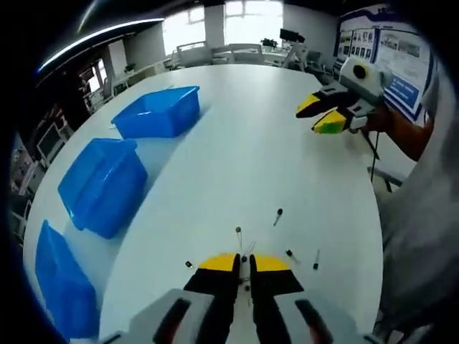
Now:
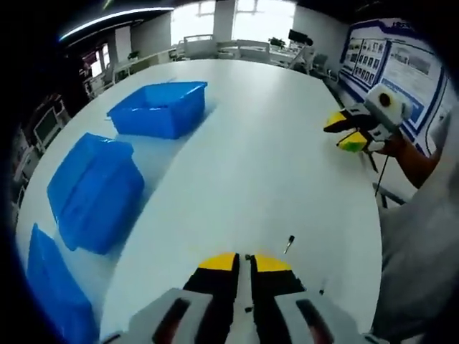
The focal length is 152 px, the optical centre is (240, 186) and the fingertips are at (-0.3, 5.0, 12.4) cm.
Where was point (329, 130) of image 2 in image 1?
[304, 116]
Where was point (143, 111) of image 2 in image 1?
[144, 116]
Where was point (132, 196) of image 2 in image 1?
[136, 185]
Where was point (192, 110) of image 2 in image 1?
[188, 111]
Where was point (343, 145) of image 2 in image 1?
[319, 127]
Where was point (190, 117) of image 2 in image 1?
[186, 118]
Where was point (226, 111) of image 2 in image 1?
[221, 111]
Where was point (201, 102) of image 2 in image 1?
[195, 104]
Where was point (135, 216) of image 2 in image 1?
[138, 202]
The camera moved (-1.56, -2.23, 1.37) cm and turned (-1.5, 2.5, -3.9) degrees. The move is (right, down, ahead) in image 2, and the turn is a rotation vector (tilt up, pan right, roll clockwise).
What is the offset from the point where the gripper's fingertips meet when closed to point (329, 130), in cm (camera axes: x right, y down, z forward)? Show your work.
Same point in image 1: (304, 116)
Lens distortion: too large to triangulate
Depth: about 18.3 cm
Right of the camera: about 13.0 cm
Down from the camera: about -8.2 cm
Offset = (right, down, depth) - fingertips = (13.0, -8.2, 18.3) - (-0.3, 5.0, 12.4) = (13.3, -13.2, 5.9) cm
If I closed now, would that point be between the fingertips? no
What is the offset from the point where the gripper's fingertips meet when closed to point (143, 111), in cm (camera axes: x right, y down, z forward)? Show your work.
Same point in image 1: (144, 116)
Lens distortion: too large to triangulate
Depth: about 16.2 cm
Right of the camera: about -13.9 cm
Down from the camera: about -10.7 cm
Offset = (right, down, depth) - fingertips = (-13.9, -10.7, 16.2) - (-0.3, 5.0, 12.4) = (-13.6, -15.7, 3.8) cm
If I closed now, would that point be between the fingertips? no
